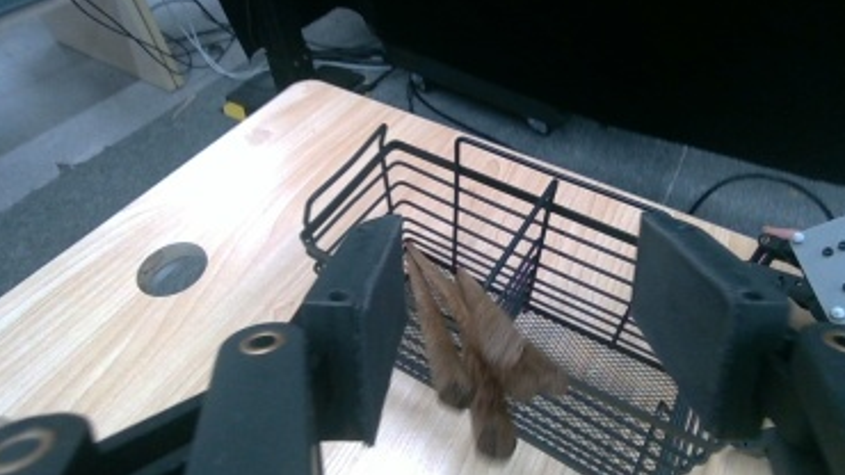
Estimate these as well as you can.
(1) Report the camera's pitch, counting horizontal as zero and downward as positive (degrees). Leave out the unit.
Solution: 51
